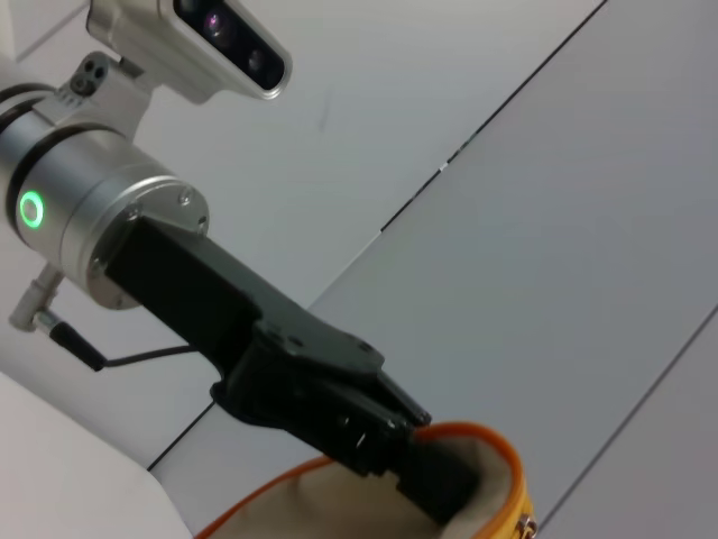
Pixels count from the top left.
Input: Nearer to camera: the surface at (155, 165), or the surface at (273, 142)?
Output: the surface at (155, 165)
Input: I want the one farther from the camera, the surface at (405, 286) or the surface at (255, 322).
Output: the surface at (405, 286)
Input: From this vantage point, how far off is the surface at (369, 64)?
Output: ~32.1in
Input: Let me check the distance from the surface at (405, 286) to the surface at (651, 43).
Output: ~18.5in
